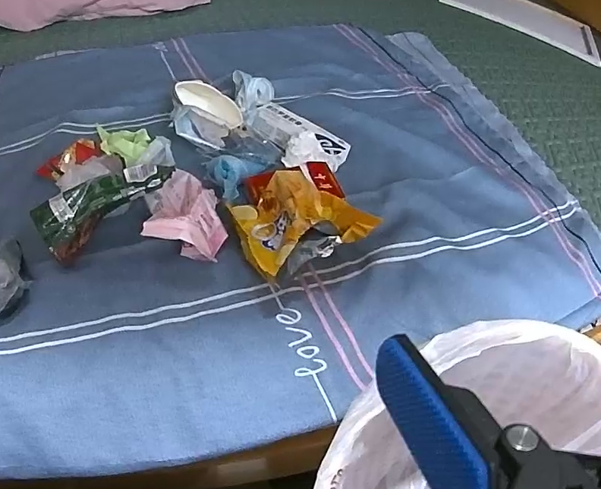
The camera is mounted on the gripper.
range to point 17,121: 0.549 m.
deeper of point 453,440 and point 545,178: Point 545,178.
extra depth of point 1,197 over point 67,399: 0.127 m.
